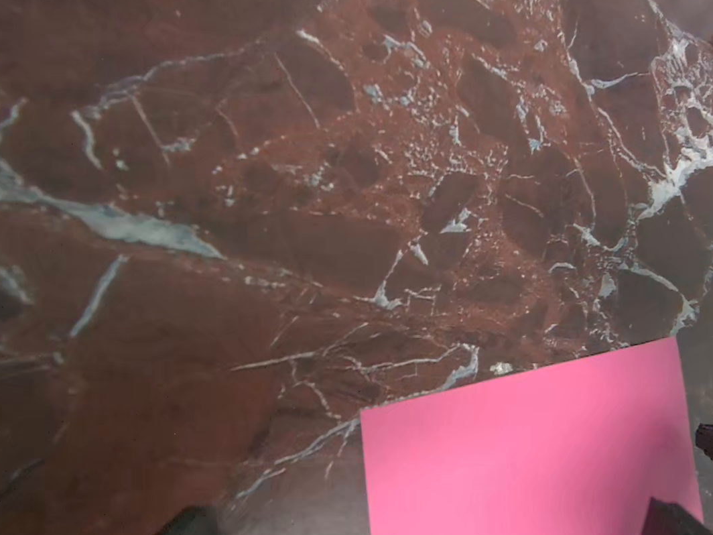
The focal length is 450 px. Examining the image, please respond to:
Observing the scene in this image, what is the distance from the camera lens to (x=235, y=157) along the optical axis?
0.476ft

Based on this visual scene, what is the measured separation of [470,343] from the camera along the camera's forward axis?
0.170 m

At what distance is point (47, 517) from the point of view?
0.386 feet

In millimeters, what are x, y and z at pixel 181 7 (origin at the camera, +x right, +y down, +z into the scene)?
(-50, -73, 145)

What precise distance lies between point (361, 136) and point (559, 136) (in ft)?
0.351

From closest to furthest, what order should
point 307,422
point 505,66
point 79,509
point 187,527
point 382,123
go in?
point 187,527 → point 79,509 → point 307,422 → point 382,123 → point 505,66

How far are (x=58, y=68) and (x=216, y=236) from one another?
2.14 inches

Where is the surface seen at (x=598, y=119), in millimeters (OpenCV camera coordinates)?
(128, -74, 220)

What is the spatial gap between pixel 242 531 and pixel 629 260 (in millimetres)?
207

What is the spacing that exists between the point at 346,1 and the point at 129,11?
0.070 meters

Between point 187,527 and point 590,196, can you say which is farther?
point 590,196

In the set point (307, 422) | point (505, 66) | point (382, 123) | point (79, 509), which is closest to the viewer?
point (79, 509)

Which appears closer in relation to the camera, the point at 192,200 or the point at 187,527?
the point at 187,527

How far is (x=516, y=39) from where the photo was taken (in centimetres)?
20.2

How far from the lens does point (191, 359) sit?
0.133m

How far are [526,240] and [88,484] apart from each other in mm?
166

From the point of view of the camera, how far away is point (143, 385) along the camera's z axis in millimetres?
128

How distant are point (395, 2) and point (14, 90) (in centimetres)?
12.5

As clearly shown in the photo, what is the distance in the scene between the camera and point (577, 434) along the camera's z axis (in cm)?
18.7

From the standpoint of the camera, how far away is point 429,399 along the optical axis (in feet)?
0.525

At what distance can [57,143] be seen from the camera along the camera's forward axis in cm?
12.9

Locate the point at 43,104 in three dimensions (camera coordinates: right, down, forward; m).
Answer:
(-0.077, -0.039, 0.129)

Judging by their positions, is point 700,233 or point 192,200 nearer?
point 192,200
